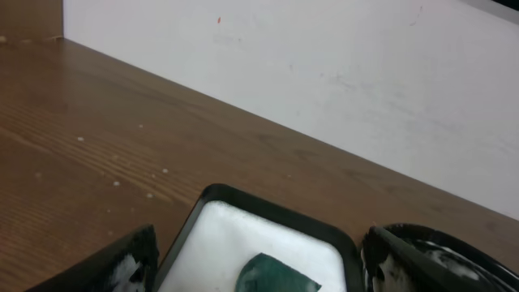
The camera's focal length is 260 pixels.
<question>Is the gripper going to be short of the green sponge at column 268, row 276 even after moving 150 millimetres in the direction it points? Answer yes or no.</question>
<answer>No</answer>
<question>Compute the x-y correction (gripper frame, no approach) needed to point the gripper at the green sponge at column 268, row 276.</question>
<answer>7 millimetres right / 142 millimetres down</answer>
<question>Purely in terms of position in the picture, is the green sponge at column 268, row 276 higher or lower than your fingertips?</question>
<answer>Lower</answer>
